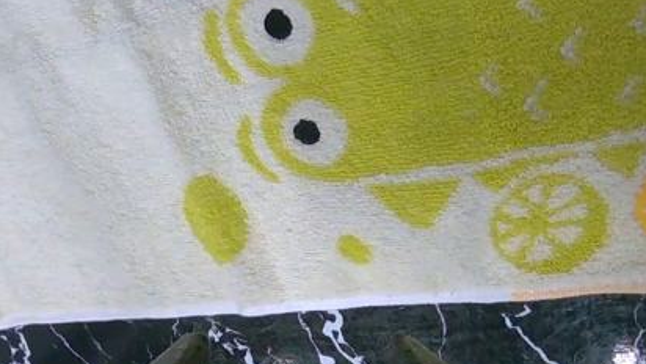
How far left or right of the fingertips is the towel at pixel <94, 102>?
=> Left 0.077 m.
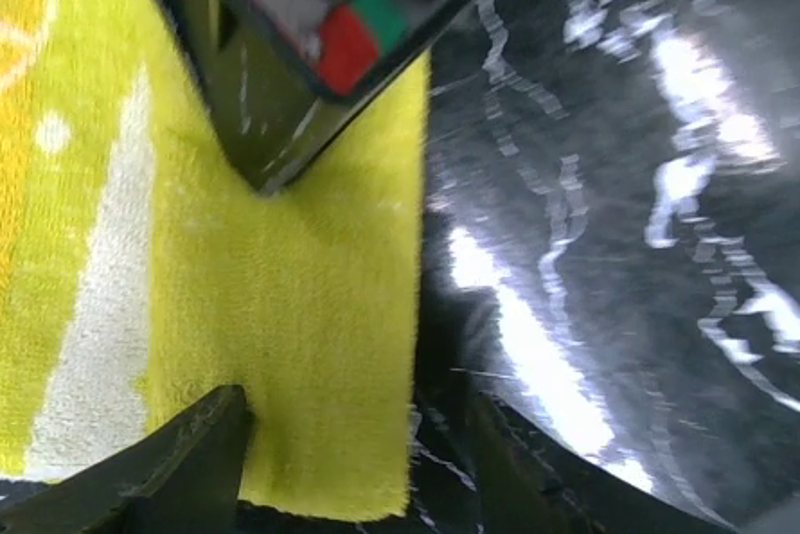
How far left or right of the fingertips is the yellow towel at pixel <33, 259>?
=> Left 0.070 m.
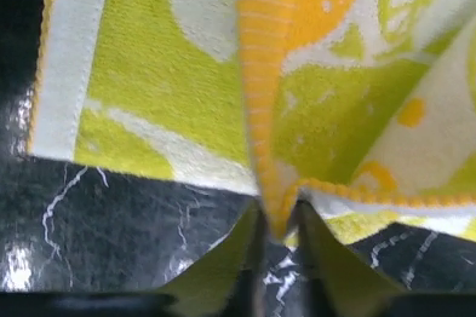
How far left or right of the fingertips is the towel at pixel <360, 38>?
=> Right 0.028 m.
